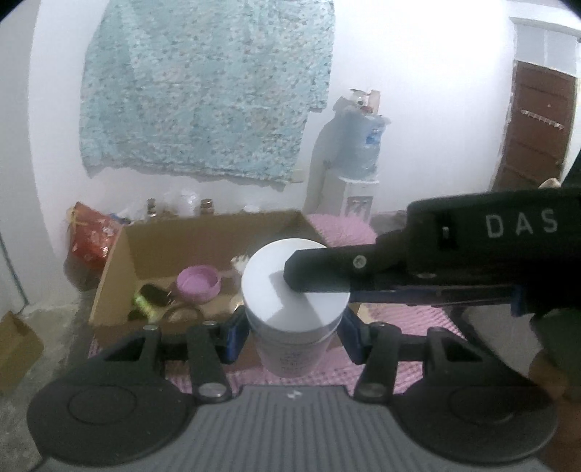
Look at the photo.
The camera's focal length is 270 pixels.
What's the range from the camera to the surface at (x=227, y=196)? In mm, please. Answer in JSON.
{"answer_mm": 1683}
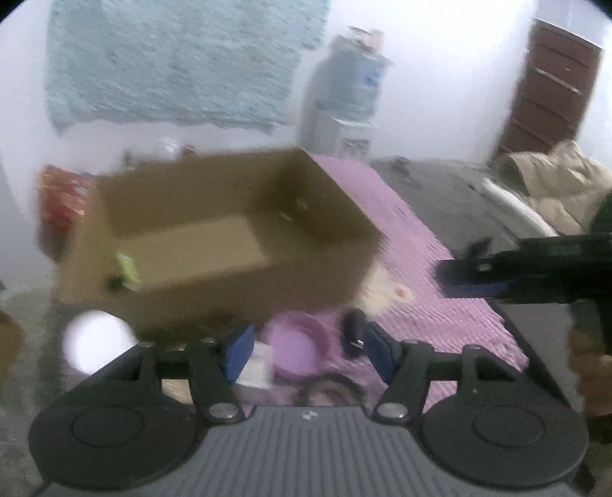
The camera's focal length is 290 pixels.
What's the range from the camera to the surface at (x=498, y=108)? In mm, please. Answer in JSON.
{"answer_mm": 1935}
